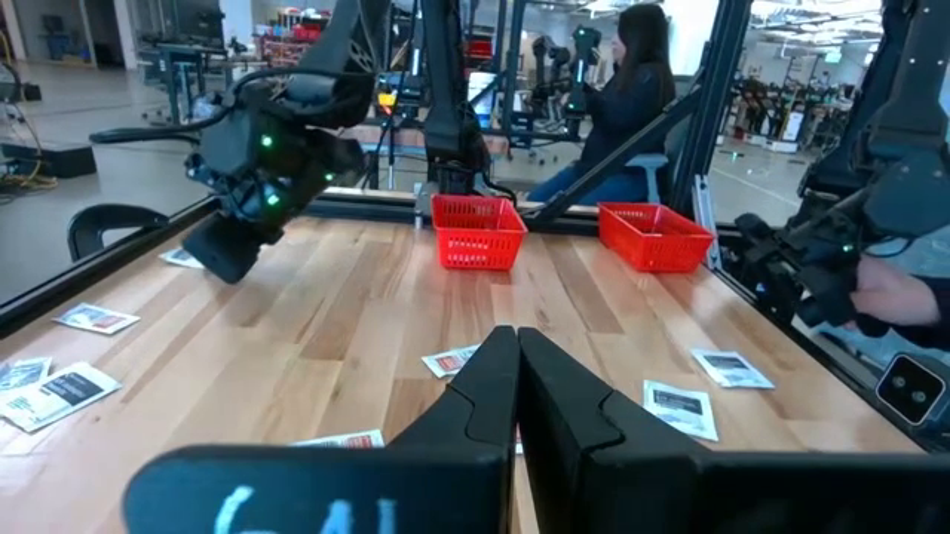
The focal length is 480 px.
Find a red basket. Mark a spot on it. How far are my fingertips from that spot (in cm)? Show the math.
Where the fingertips would meet: at (522, 356), depth ≈ 11.0 cm
Red basket: at (658, 239), depth ≈ 62.8 cm
Ahead = object depth − fingertip depth = 62.8 − 11.0 = 51.8 cm
Right of the fingertips ≈ 22.6 cm
Down from the fingertips ≈ -6.2 cm
Distance = √(ahead² + right² + down²) = √(51.8² + 22.6² + (-6.2)²) = 56.9 cm
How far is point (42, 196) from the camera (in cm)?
315.0
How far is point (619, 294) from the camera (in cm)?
57.9
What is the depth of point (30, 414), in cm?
32.4
